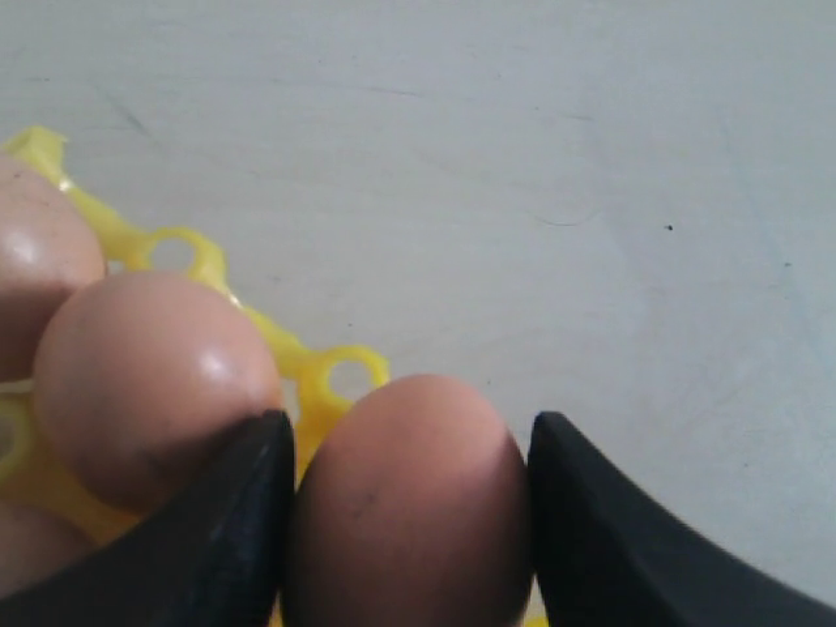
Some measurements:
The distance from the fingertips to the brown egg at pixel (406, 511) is 2.7 cm.
